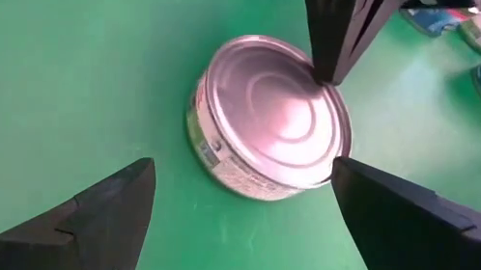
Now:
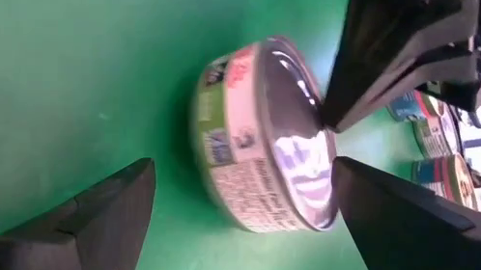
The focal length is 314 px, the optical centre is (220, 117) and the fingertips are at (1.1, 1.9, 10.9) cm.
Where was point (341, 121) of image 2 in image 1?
[334, 73]
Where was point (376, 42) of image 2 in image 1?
out of view
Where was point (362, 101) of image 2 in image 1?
[345, 48]
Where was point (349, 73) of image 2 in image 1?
[323, 28]
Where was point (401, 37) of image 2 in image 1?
out of view
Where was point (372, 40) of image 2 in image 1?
out of view
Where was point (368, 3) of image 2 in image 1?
out of view
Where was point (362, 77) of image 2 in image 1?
[337, 28]
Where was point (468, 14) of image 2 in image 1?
out of view
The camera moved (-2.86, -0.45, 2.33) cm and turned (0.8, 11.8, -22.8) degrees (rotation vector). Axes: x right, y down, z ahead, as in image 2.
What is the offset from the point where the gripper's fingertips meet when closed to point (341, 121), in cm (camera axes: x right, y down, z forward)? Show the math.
Same point in image 1: (334, 73)
Lens distortion: small
Corrected for the turn = (334, 73) rotated by (-0.8, -11.8, 22.8) degrees = (273, 112)
Disparity in x = 273 − 341 = -68 px
Pixels from centre = 273 − 220 = 53 px
Depth = (focal length × move right − pixels from centre × move ahead) ÷ disparity = (314 × (-2.86) − 53 × 2.33) ÷ (-68) = (-898.04 − 123.49) ÷ (-68) = -1021.53 ÷ (-68) = 15.0 cm
Right of the camera = (x − centre x) × depth ÷ focal length = (341 − 220) × 15.0 ÷ 314 = 5.8 cm
Down from the camera = (y − centre y) × depth ÷ focal length = (121 − 117) × 15.0 ÷ 314 = 0.2 cm
Offset = (right, down, depth) − fingertips = (5.8, 0.2, 15.0) − (1.1, 1.9, 10.9) = (4.7, -1.7, 4.1) cm
Between the fingers? no
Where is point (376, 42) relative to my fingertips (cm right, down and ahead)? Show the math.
Same point in image 1: out of view, so can't triangulate
Depth by eye ≈ 15.2 cm
Right of the camera = (x − centre x) × depth ÷ focal length = (376 − 220) × 15.2 ÷ 314 = 7.6 cm
Down from the camera = (y − centre y) × depth ÷ focal length = (42 − 117) × 15.2 ÷ 314 = -3.6 cm
Offset = (right, down, depth) − fingertips = (7.6, -3.6, 15.2) − (1.1, 1.9, 10.9) = (6.5, -5.5, 4.3) cm
Between the fingers? no
